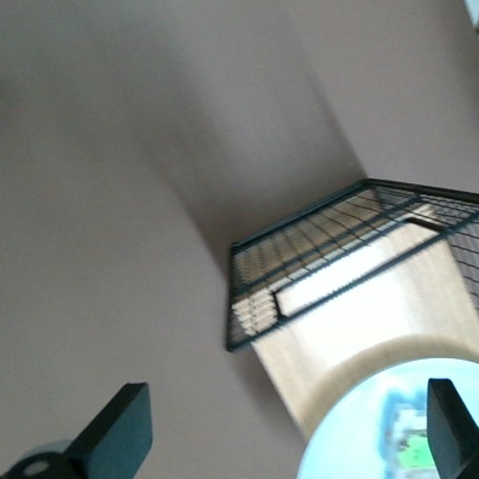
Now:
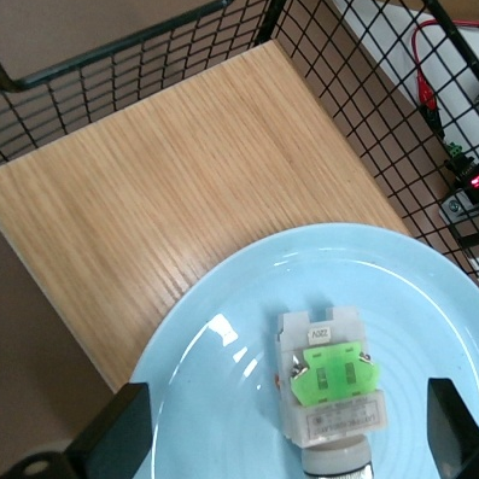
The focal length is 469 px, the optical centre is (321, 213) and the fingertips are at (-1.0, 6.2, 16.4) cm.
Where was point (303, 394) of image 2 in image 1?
[404, 461]
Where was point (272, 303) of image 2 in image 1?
[394, 390]
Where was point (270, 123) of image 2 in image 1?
[415, 271]
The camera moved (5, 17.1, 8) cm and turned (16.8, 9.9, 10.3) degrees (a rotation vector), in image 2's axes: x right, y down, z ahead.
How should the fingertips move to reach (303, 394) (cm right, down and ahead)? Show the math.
In image 1: (404, 461)
Lens distortion: small
Corrected for the turn = (404, 461) rotated by (-16.8, -9.9, -10.3) degrees = (397, 647)
Disparity in y = 647 - 394 = 253 px
Pixels from centre = 647 - 213 = 434 px
Depth = (focal length * move down - pixels from centre * move ahead) / disparity = (469 * 17.1 - 434 * 8) / 253 = (8019.9 - 3472) / 253 = 4547.9 / 253 = 18.0 cm
Right of the camera = (x - centre x) * depth / focal length = (303 - 321) * 18.0 / 469 = -0.7 cm
Down from the camera = (y - centre y) * depth / focal length = (394 - 213) * 18.0 / 469 = 6.9 cm
Offset = (right, down, depth) - fingertips = (-0.7, 6.9, 18.0) - (-1.0, 6.2, 16.4) = (0.3, 0.7, 1.6) cm
Would the fingertips close on that exact spot? no
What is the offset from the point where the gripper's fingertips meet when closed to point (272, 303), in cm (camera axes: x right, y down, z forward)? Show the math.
In image 1: (394, 390)
Lens distortion: small
Corrected for the turn = (394, 390) rotated by (-16.8, -9.9, -10.3) degrees = (366, 554)
Disparity in y = 554 - 303 = 251 px
Pixels from centre = 554 - 213 = 341 px
Depth = (focal length * move down - pixels from centre * move ahead) / disparity = (469 * 17.1 - 341 * 8) / 251 = (8019.9 - 2728) / 251 = 5291.9 / 251 = 21.1 cm
Right of the camera = (x - centre x) * depth / focal length = (272 - 321) * 21.1 / 469 = -2.2 cm
Down from the camera = (y - centre y) * depth / focal length = (303 - 213) * 21.1 / 469 = 4.0 cm
Offset = (right, down, depth) - fingertips = (-2.2, 4.0, 21.1) - (-1.0, 6.2, 16.4) = (-1.2, -2.2, 4.7) cm
Would the fingertips close on that exact spot? no
